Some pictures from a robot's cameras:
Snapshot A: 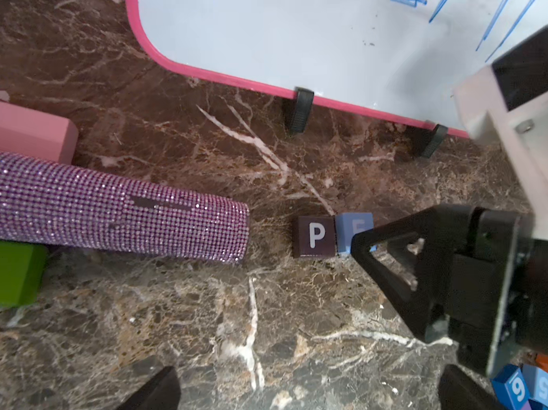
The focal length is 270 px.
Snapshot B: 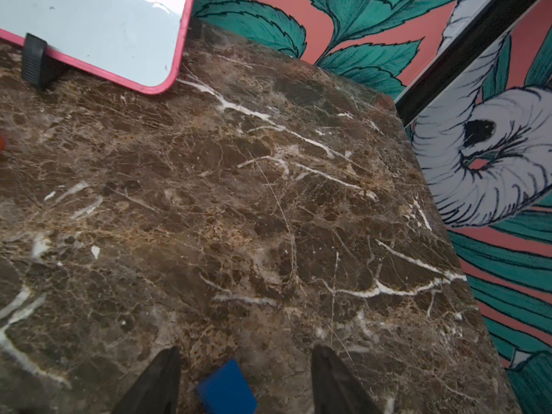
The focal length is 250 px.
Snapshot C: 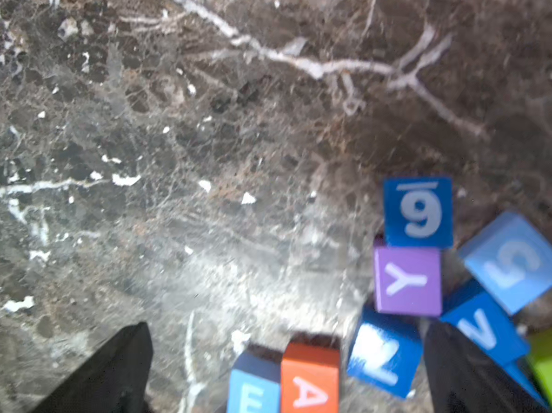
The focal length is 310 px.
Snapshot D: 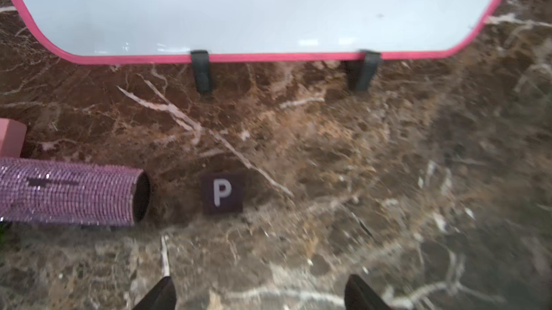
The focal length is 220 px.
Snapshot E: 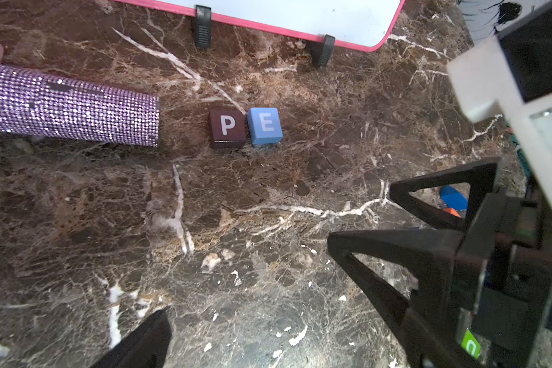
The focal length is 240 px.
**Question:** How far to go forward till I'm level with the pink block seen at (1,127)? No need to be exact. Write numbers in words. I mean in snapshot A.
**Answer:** Eighty-two millimetres.

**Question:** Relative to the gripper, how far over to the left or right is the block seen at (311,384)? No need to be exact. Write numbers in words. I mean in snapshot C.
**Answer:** Fourteen millimetres right.

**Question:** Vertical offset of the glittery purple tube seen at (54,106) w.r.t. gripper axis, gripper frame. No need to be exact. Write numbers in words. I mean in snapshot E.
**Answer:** Sixty-three millimetres up.

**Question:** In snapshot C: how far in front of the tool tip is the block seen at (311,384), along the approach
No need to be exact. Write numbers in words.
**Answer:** Thirty-seven millimetres.

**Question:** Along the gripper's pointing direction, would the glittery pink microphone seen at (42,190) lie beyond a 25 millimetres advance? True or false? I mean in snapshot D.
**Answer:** True.

